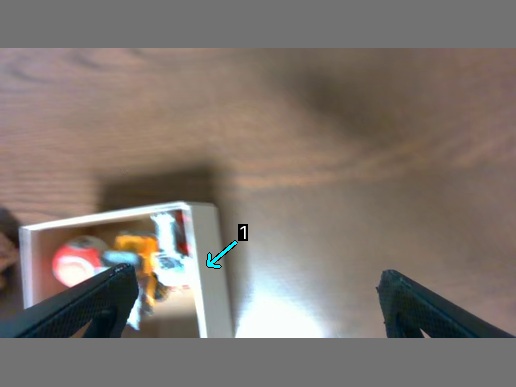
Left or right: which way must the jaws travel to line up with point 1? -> left
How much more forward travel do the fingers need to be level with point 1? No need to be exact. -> roughly 15 cm
